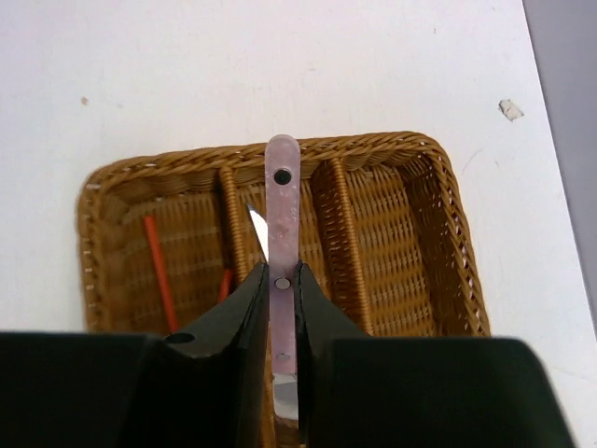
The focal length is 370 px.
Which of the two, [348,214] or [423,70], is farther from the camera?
[423,70]

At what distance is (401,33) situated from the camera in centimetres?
39.6

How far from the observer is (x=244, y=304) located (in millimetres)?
97

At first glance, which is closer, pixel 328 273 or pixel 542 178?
pixel 328 273

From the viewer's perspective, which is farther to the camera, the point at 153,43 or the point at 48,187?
the point at 153,43

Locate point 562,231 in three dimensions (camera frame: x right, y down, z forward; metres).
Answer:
(0.291, 0.001, 0.399)

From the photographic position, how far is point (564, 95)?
0.401 meters

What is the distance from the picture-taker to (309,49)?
0.370 meters

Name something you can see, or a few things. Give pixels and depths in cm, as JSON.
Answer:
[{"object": "rectangular brown woven wicker tray", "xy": [402, 149], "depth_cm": 30.7}, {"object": "slim pink-handled metal utensil", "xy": [284, 201], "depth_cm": 12.7}]

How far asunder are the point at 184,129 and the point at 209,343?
29.8cm

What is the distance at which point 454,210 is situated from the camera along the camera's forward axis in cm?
30.9

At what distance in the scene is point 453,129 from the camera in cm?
39.1

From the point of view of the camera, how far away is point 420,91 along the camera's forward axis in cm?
38.9

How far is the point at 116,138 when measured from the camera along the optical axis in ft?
1.041

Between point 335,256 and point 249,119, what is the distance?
15.2 cm

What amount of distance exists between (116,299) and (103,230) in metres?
0.050

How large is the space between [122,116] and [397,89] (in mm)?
272

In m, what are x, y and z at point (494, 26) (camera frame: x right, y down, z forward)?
(0.231, -0.239, 0.426)
